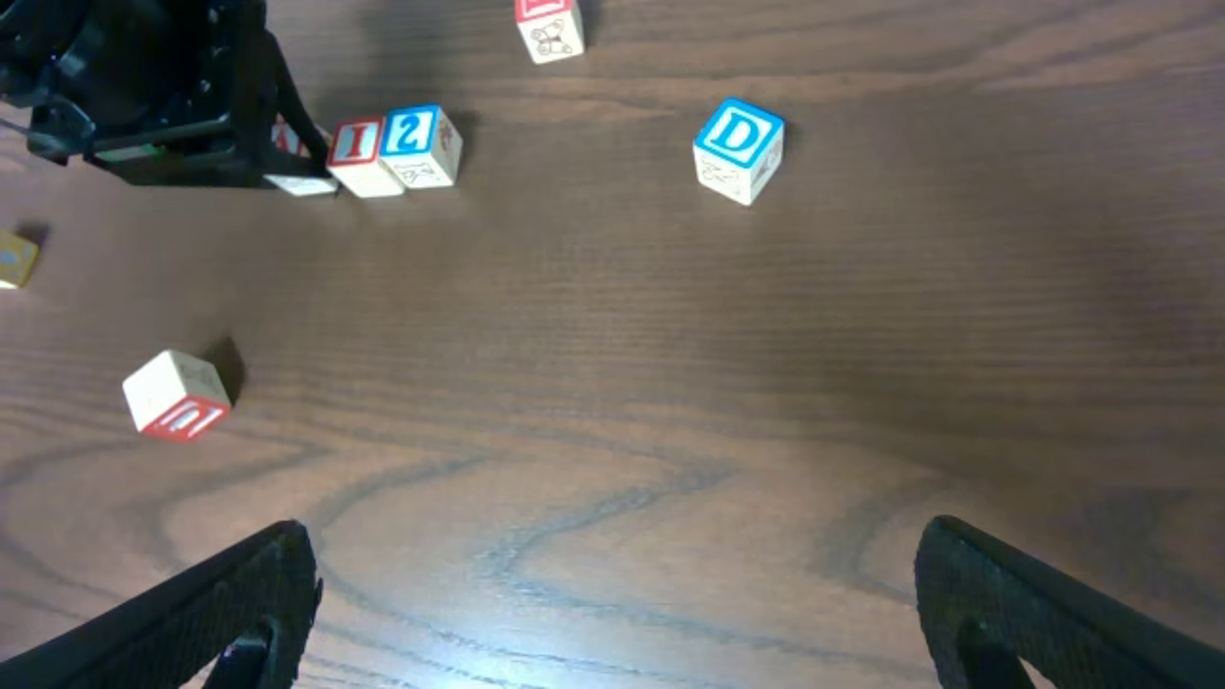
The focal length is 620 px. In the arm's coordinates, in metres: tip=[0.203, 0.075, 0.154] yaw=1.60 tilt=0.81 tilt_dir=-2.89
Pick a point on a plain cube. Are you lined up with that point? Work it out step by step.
Plain cube: at (355, 165)
Going straight down, the gripper lands at: (702, 572)
Gap right in the picture ≈ -0.162 m
Gap up in the picture ≈ 0.193 m
Picture right, in the arm's axes = (cos(yaw), sin(yaw)) = (cos(1.60), sin(1.60)) = (-0.029, 1.000)
Picture up, in the arm's axes = (-sin(yaw), cos(yaw)) = (-1.000, -0.029)
Move = gap right × picture right + gap up × picture up = -0.162 × (-0.029, 1.000) + 0.193 × (-1.000, -0.029) = (-0.188, -0.168) m
Target = tip + move = (0.203, 0.075) + (-0.188, -0.168) = (0.015, -0.093) m
Length of the move = √((-0.188)² + (-0.168)²) = 0.252 m
Lined up (within 0.02 m)? 0.252 ≥ 0.02, so no
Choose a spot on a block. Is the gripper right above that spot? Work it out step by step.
Block: at (737, 144)
Going straight down, the gripper lands at: (702, 572)
Gap right in the picture ≈ 0.027 m
Gap up in the picture ≈ 0.175 m
Picture right, in the arm's axes = (cos(yaw), sin(yaw)) = (cos(1.60), sin(1.60)) = (-0.029, 1.000)
Picture up, in the arm's axes = (-sin(yaw), cos(yaw)) = (-1.000, -0.029)
Move = gap right × picture right + gap up × picture up = 0.027 × (-0.029, 1.000) + 0.175 × (-1.000, -0.029) = (-0.176, 0.022) m
Target = tip + move = (0.203, 0.075) + (-0.176, 0.022) = (0.027, 0.097) m
Length of the move = √((-0.176)² + 0.022²) = 0.177 m
Lined up (within 0.02 m)? 0.177 ≥ 0.02, so no
